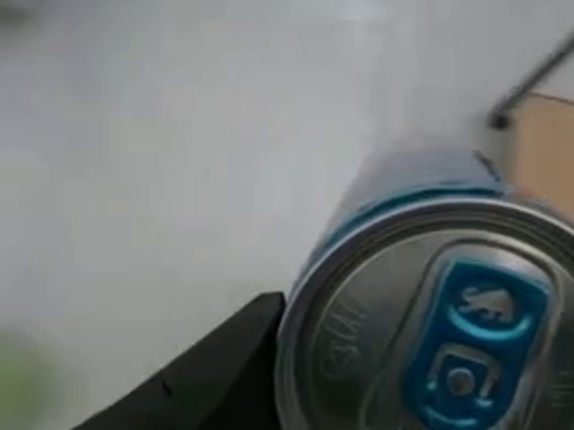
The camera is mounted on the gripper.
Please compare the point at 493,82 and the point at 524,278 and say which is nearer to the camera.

the point at 524,278

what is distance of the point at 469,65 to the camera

45 centimeters

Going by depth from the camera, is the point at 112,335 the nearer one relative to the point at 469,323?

no

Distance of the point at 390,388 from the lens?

9 centimeters

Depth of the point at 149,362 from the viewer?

38 centimeters

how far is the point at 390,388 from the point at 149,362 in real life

31 centimeters

